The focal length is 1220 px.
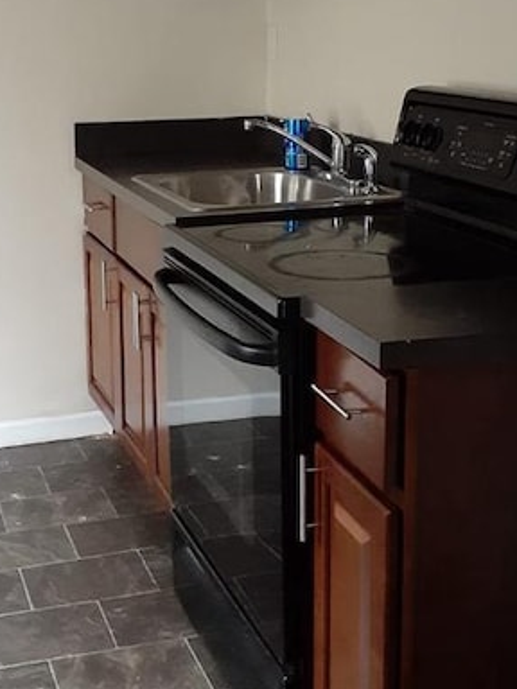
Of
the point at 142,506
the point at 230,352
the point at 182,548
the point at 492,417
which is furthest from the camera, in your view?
the point at 142,506

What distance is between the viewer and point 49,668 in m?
2.58

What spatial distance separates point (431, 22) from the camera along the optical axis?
2.75 meters

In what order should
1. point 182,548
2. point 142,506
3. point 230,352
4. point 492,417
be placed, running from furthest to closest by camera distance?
point 142,506, point 182,548, point 230,352, point 492,417

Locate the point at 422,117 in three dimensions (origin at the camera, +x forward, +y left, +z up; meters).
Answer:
(2.57, -0.34, 0.48)

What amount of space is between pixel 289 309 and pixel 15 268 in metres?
2.00

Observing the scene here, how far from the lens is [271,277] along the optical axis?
2.04 meters

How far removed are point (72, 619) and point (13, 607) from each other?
159 millimetres

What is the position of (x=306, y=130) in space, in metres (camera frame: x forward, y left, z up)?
(3.32, -0.13, 0.58)

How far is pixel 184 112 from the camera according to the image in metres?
3.77

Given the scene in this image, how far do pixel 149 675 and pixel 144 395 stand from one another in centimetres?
80

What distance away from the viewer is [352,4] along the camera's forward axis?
3167 mm

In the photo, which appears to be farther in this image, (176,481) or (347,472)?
(176,481)

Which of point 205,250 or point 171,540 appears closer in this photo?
point 205,250

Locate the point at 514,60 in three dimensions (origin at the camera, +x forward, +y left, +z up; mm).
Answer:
(2415, -504, 562)

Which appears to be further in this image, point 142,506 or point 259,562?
point 142,506

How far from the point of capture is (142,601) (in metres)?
2.85

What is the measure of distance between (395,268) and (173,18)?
6.17 ft

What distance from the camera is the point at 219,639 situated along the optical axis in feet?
8.15

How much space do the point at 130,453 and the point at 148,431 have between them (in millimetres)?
416

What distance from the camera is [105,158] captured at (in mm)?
3665

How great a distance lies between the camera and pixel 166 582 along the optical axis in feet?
9.66

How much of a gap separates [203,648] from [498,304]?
1.17 metres
